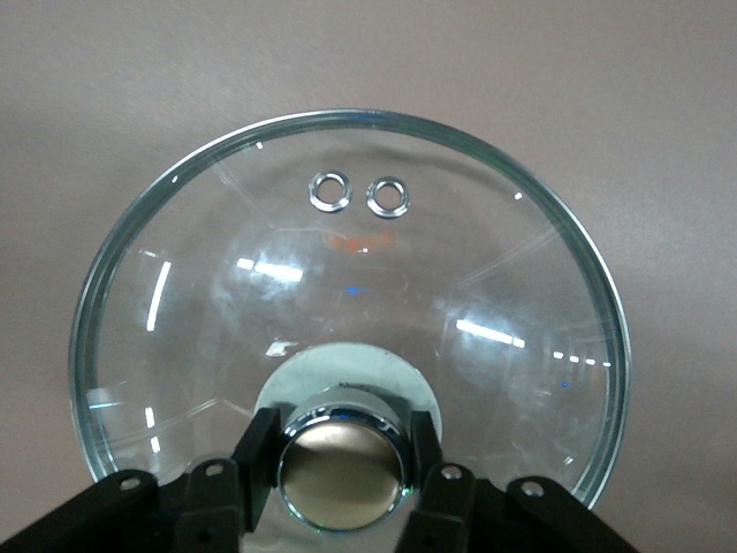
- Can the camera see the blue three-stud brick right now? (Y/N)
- N
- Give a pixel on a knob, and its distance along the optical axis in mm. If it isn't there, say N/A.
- column 342, row 460, 134 mm
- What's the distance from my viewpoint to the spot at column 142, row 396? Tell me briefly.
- Maybe 217 mm.
